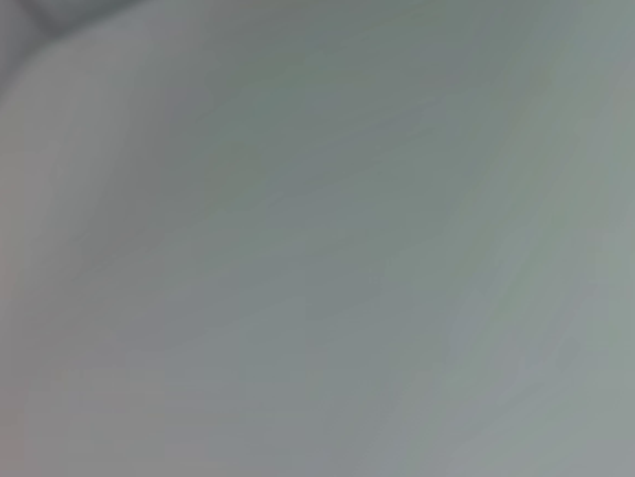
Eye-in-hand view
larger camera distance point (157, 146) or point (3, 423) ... Point (157, 146).
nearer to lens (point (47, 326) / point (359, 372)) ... Point (359, 372).
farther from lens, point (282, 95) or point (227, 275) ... Point (282, 95).
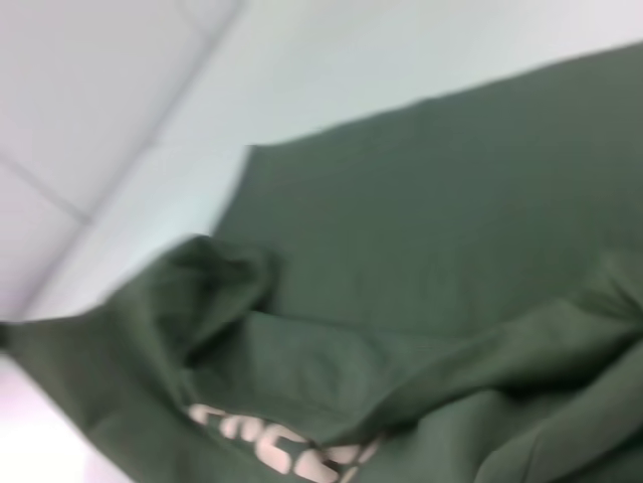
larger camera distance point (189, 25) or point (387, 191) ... Point (189, 25).
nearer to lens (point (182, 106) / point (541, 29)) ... Point (541, 29).
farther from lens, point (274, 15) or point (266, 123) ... Point (274, 15).
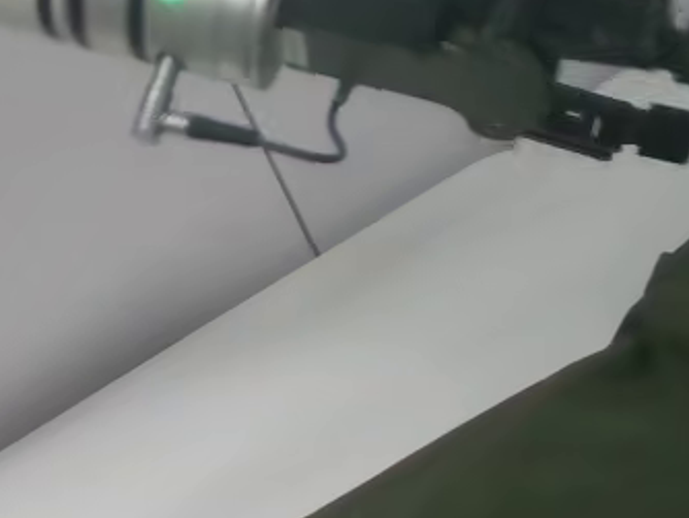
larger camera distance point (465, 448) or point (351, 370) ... Point (351, 370).
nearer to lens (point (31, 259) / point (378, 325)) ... Point (378, 325).
